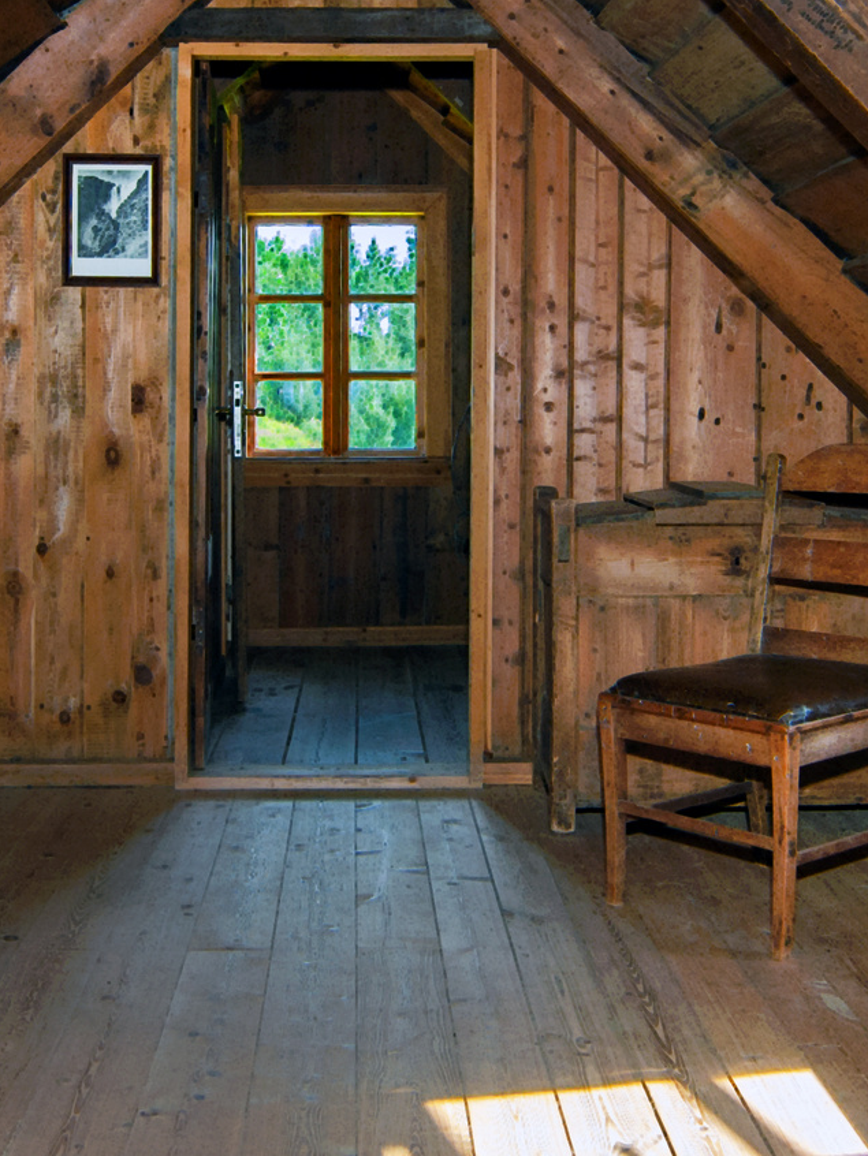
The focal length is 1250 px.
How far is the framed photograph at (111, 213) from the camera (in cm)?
333.6
